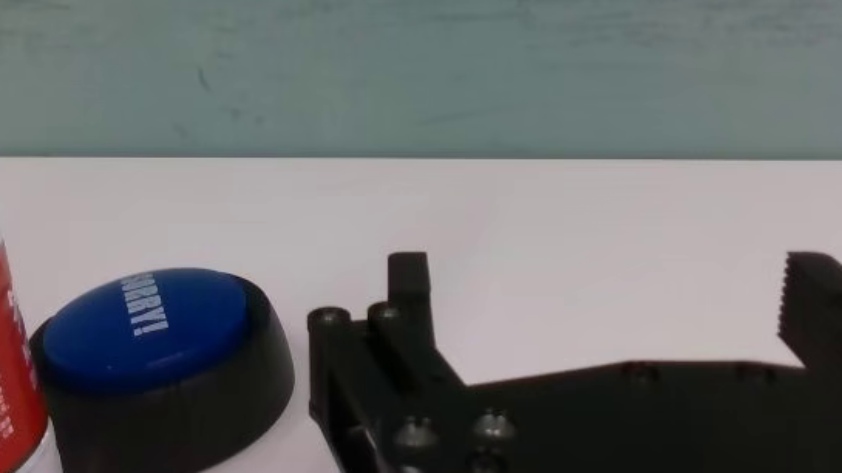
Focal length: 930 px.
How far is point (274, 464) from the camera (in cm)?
28.1
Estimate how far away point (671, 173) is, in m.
0.460
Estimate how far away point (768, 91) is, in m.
0.457
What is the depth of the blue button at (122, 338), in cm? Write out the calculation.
True size ≈ 6.2 cm
Opposite edges: (48, 360), (247, 301)
Size in pixels = √((247 − 48)² + (360 − 301)²) = 208 px
Depth = focal length × true size / size in pixels = 930 × 6.2 / 208 = 27.7 cm
